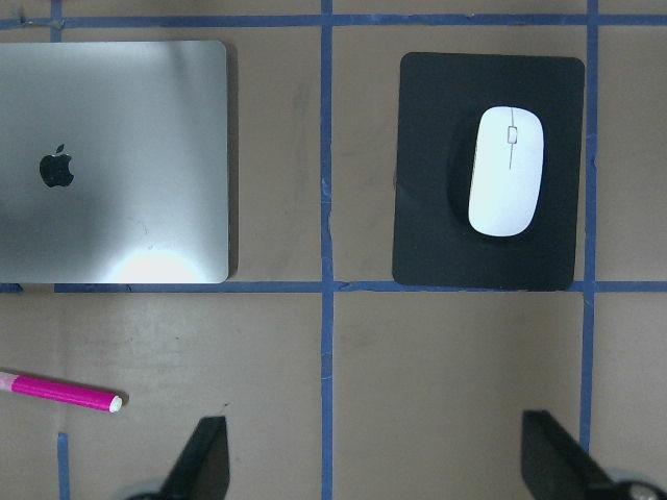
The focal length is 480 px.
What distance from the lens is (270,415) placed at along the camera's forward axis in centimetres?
44.9

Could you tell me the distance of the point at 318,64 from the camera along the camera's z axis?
431mm

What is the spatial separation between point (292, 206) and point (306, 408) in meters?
0.187

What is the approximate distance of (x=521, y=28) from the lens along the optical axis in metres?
0.429

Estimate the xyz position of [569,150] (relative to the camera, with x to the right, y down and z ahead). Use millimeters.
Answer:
(210, -89, 434)

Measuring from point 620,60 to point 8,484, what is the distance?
687 millimetres

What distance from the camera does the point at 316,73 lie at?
1.417 ft

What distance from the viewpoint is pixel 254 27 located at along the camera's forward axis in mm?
430

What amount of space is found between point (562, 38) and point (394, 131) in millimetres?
170

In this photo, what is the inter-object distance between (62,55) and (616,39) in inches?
19.30

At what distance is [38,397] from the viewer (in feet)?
1.476

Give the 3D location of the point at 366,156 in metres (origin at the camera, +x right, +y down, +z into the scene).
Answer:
(0.028, -0.084, 0.436)

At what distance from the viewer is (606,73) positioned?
0.430m

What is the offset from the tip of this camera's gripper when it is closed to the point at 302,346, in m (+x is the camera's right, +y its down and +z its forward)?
(-0.042, 0.031, 0.285)

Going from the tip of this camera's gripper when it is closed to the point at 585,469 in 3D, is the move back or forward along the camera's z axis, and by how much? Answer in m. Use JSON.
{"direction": "back", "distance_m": 0.049}

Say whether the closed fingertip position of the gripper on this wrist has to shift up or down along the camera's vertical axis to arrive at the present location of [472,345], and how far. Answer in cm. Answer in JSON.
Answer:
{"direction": "down", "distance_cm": 3.0}

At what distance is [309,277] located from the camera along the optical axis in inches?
17.40

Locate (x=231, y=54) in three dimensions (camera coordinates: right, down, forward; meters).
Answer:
(-0.092, -0.174, 0.431)

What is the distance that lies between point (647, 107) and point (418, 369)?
31.3cm

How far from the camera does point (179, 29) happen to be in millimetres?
430

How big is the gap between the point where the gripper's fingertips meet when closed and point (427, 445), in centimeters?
32.4

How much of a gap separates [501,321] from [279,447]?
0.236 metres
